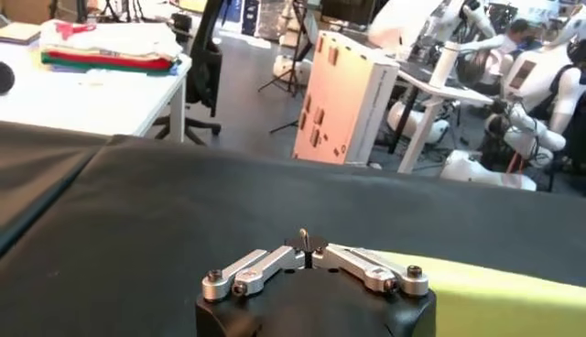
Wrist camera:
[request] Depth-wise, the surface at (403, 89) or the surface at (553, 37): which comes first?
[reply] the surface at (553, 37)
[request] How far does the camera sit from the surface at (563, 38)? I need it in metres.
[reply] ~1.66m
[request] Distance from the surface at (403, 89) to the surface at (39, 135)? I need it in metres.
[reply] ~3.99m
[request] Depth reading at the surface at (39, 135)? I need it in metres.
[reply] ~0.45m
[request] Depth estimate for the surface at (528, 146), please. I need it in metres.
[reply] ~1.82m
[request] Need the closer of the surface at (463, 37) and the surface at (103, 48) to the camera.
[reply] the surface at (103, 48)
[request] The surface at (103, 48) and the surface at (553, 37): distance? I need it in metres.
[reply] ~2.19m
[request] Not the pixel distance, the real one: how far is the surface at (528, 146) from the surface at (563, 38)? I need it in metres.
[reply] ~0.61m
